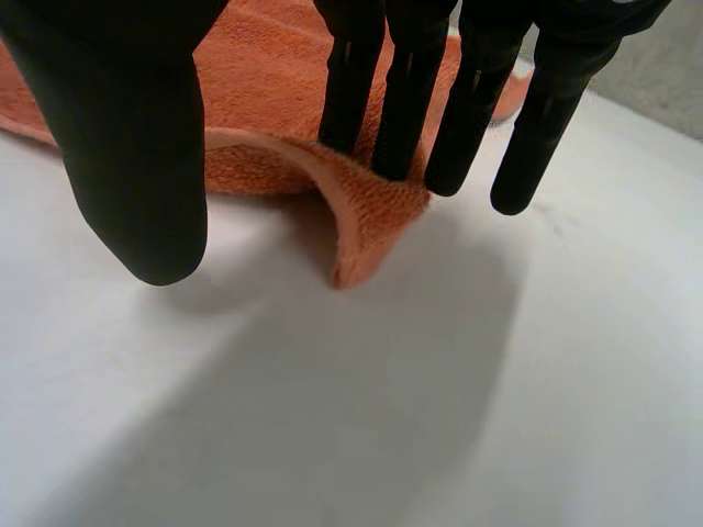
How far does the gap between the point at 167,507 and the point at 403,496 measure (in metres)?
0.049

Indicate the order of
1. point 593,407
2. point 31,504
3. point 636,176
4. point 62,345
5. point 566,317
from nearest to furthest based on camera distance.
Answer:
point 31,504 < point 62,345 < point 593,407 < point 566,317 < point 636,176

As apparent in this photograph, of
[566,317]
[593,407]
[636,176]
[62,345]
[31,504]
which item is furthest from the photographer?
[636,176]

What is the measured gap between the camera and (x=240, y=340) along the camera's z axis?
0.113 metres

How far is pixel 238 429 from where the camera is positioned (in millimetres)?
96

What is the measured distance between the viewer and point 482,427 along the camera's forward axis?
0.375 feet

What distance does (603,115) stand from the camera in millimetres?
437

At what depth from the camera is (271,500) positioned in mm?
87

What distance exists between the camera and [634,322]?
6.71 inches

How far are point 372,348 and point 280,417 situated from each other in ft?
0.112

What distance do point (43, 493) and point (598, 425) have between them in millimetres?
138

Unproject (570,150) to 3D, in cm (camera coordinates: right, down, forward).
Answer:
(16.2, -7.9, 31.2)

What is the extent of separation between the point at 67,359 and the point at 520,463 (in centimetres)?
11.2

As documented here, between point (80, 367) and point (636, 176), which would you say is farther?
point (636, 176)

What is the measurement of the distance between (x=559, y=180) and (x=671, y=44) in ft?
1.164

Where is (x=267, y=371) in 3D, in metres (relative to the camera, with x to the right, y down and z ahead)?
(-0.020, 0.028, 0.109)

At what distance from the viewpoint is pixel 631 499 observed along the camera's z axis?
113 mm

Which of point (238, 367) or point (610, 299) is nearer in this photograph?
point (238, 367)

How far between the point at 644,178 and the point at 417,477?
12.40 inches

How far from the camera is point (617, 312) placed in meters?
0.172

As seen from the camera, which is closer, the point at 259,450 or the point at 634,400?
the point at 259,450

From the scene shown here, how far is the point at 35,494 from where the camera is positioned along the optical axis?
0.078 metres

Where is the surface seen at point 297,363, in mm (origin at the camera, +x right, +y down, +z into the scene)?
(-13, 27, 113)
